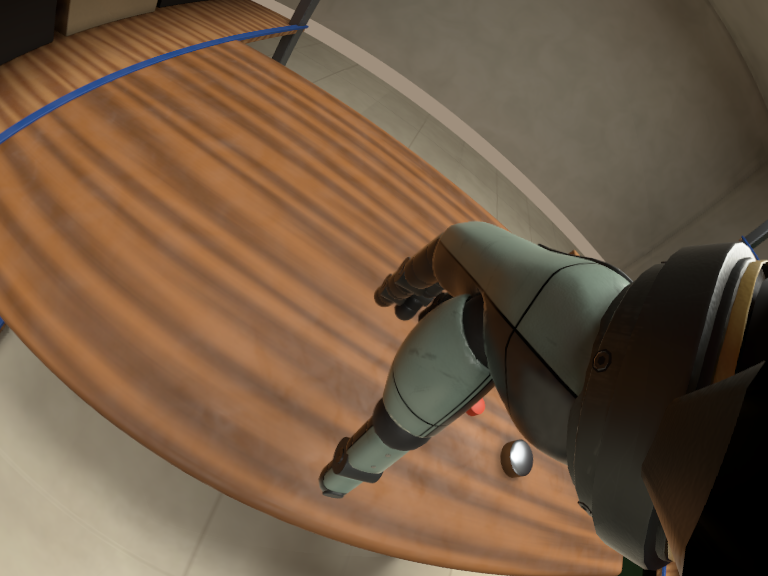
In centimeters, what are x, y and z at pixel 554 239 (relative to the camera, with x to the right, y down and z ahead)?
(178.8, -50.9, 326.2)

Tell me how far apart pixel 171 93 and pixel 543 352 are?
1.892ft

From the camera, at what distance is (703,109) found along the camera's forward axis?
7.722ft

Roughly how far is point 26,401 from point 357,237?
3.497 feet

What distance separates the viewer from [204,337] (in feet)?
0.913

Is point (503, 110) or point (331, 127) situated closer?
point (331, 127)

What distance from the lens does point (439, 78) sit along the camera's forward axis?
332.9cm

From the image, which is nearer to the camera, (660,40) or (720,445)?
(720,445)

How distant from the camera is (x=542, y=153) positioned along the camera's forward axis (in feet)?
11.737

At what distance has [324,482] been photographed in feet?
0.434

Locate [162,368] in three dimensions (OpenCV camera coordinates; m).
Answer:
(-0.188, 0.068, 0.243)

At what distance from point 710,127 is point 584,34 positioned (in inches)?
77.59

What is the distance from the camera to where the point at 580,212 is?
3.920m

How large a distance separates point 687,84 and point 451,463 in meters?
4.603

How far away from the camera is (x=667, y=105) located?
255.9cm

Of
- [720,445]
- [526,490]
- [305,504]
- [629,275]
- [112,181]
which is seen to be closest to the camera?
[720,445]

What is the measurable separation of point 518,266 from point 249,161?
0.429m

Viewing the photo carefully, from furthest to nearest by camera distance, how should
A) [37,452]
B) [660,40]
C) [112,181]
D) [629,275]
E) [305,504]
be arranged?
[629,275] > [660,40] > [37,452] > [112,181] > [305,504]

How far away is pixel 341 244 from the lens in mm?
430

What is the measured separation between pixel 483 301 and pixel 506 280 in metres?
0.011

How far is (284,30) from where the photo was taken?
1.136 meters

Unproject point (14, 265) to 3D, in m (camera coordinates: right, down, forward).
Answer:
(-0.346, -0.021, 0.185)

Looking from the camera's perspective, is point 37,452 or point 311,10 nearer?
point 37,452
